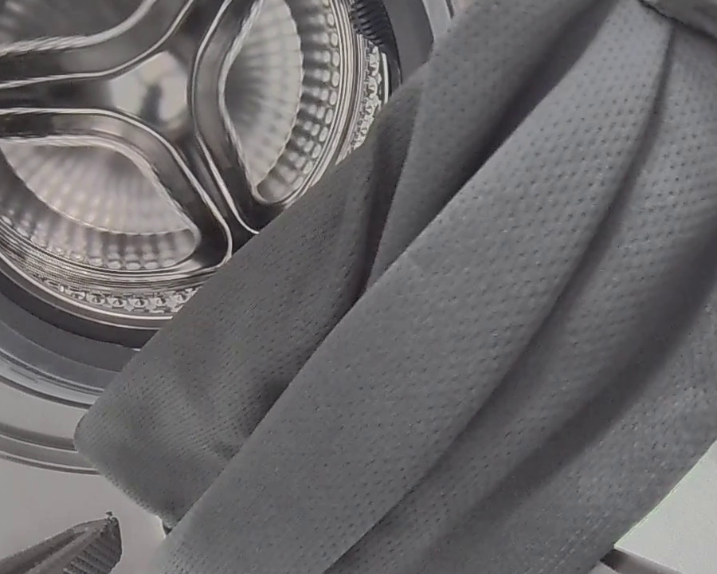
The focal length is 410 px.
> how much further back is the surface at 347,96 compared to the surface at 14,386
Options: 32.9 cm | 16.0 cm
32.9 cm
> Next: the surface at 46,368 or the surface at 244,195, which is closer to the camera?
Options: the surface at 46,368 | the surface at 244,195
the surface at 46,368
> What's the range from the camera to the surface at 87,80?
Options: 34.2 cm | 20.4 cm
34.2 cm
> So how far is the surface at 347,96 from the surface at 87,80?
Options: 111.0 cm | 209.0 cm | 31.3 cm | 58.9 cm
31.3 cm
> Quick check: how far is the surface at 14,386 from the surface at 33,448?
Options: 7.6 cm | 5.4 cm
5.4 cm
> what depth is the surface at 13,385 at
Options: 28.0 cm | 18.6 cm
18.6 cm
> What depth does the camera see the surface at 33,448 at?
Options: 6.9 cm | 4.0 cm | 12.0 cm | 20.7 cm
20.7 cm
